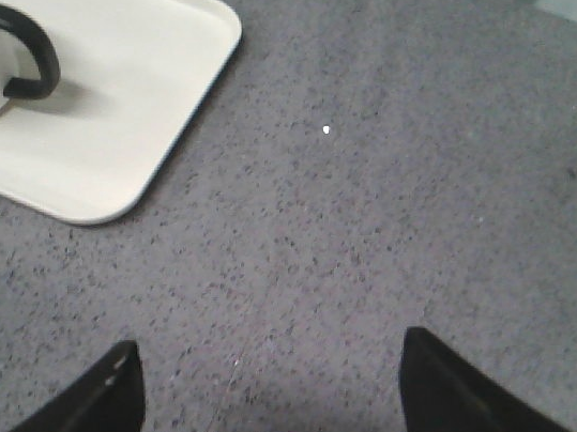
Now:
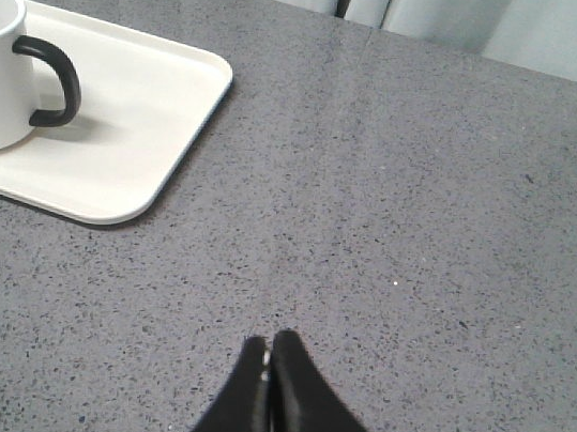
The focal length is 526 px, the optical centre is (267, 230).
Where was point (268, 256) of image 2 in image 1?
[266, 264]
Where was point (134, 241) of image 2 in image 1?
[119, 242]
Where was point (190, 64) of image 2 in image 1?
[194, 13]
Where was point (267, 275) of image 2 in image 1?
[263, 288]
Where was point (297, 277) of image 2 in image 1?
[296, 291]
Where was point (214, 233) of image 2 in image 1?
[208, 234]
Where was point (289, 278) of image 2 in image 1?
[288, 292]
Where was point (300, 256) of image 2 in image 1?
[302, 265]
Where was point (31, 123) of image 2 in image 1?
[6, 94]
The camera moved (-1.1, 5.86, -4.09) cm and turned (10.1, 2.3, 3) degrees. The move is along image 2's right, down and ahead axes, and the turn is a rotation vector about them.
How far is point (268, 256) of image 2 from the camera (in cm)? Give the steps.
Same point in image 1: (266, 264)
Lens distortion: small
Corrected for the turn = (266, 264) rotated by (-10.1, -2.3, -3) degrees = (249, 360)
Shift in y = 360 − 256 = 104 px
Pixels from centre = 360 − 230 = 130 px
Depth = (focal length × move down − pixels from centre × move ahead) ÷ shift = (526 × 5.86 − 130 × (-4.09)) ÷ 104 = (3082.36 − (-531.7)) ÷ 104 = 3614.06 ÷ 104 = 34.8 cm
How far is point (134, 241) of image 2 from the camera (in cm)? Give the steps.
Same point in image 1: (119, 242)
Lens distortion: small
Corrected for the turn = (119, 242) rotated by (-10.1, -2.3, -3) degrees = (96, 345)
Shift in y = 345 − 241 = 104 px
Pixels from centre = 345 − 230 = 115 px
Depth = (focal length × move down − pixels from centre × move ahead) ÷ shift = (526 × 5.86 − 115 × (-4.09)) ÷ 104 = (3082.36 − (-470.35)) ÷ 104 = 3552.71 ÷ 104 = 34.2 cm
